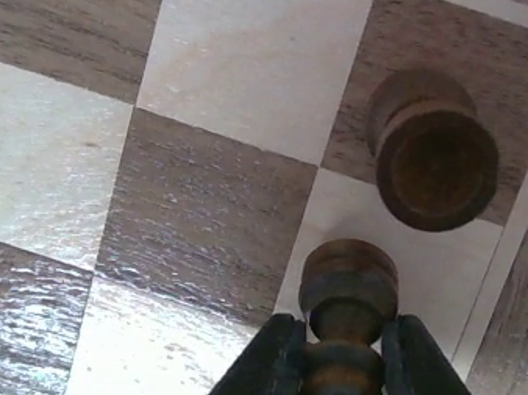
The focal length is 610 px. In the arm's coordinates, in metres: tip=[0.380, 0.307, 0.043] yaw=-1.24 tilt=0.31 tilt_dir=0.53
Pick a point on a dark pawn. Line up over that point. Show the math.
Dark pawn: pixel (346, 347)
Where the gripper would land: (351, 339)
Error right in the image ≈ 0.000 m
Error up in the image ≈ 0.006 m
Image right, in the arm's axes = (cos(yaw), sin(yaw)) = (cos(-1.24), sin(-1.24)) = (0.325, -0.946)
Image up, in the arm's axes = (-sin(yaw), cos(yaw)) = (0.946, 0.325)
Move = error right × image right + error up × image up = 0.000 × (0.325, -0.946) + 0.006 × (0.946, 0.325) = (0.006, 0.002) m
New position = tip + move = (0.380, 0.307) + (0.006, 0.002) = (0.386, 0.309) m
Distance to move = √(0.006² + 0.002²) = 0.006 m
Lined up before the move (within 0.02 m)? 0.006 < 0.02, so yes
